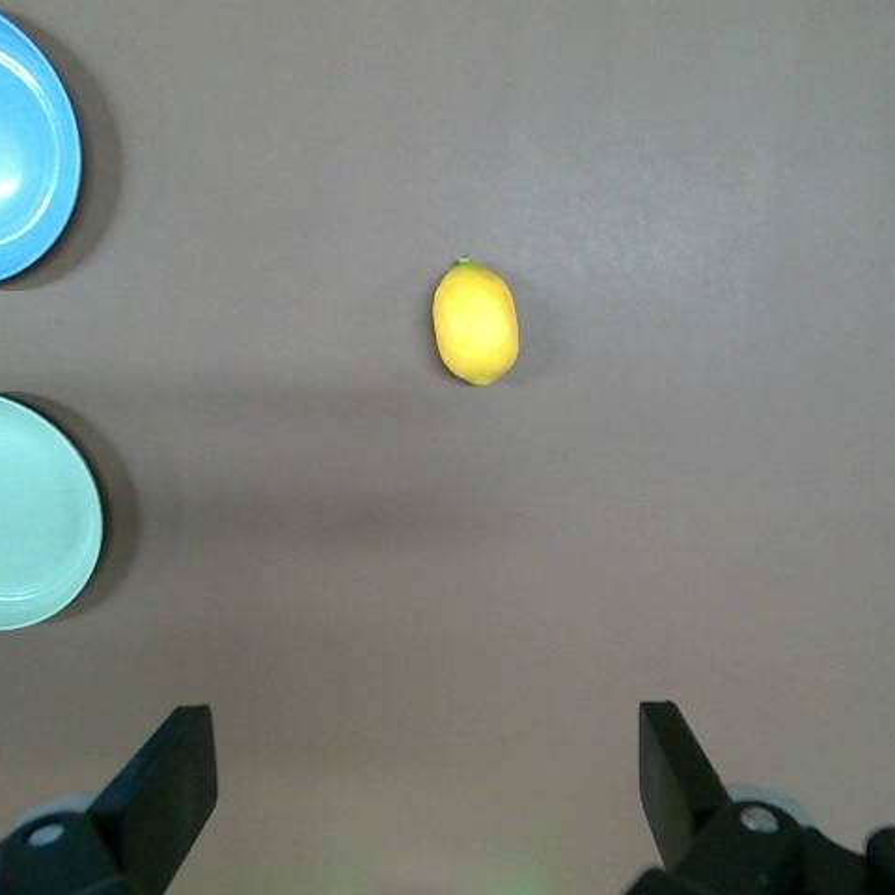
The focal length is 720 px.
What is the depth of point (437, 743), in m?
0.621
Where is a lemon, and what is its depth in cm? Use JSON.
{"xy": [478, 336], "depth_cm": 49.8}
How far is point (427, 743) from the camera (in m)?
0.621
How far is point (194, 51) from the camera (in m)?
0.518
